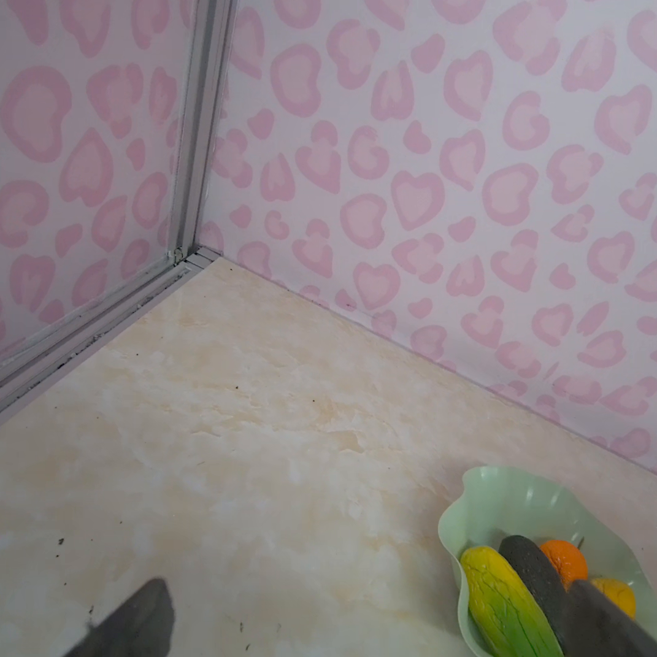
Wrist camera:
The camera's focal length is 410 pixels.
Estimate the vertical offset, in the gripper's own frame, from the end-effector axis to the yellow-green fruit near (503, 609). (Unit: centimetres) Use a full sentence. The up/down offset of the yellow-green fruit near (503, 609) from the tool axis, in the tool frame, is 21.8 cm down.
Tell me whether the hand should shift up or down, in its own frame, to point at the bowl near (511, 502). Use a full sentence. For pointing at the bowl near (511, 502), the required vertical shift in the gripper's own frame is down.
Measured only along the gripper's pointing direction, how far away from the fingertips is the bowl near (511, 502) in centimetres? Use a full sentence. Moving straight along its axis, the tool tip reaches the level of the bowl near (511, 502) after 26.2 cm.
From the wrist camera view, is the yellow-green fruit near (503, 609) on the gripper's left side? No
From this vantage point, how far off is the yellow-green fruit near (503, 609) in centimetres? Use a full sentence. From the lens, the yellow-green fruit near (503, 609) is about 32.6 cm away.
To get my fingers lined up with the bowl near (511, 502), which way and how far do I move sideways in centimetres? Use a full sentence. The side-to-side move that centers the gripper on the bowl near (511, 502) is 15.7 cm right.
